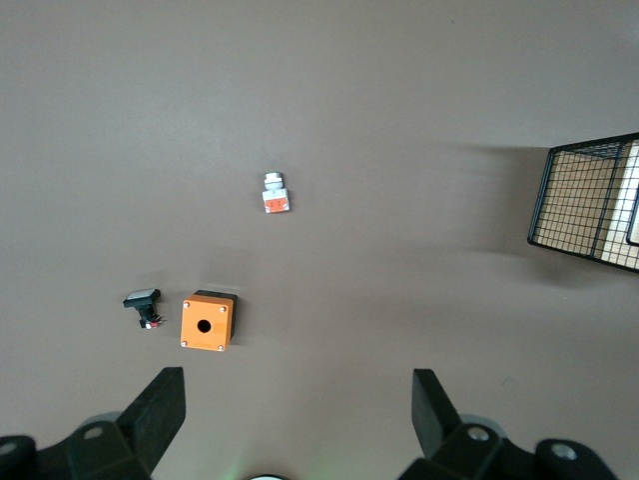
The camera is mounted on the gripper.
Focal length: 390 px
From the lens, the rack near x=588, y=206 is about 21.9 inches away.
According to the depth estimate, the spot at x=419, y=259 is 25.5 inches from the camera.
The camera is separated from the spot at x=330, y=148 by 24.6 inches.
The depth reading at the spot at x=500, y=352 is 26.3 inches.
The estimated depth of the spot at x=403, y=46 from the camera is 23.6 inches.
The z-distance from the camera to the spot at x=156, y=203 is 25.3 inches.
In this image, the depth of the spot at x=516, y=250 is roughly 25.3 inches.
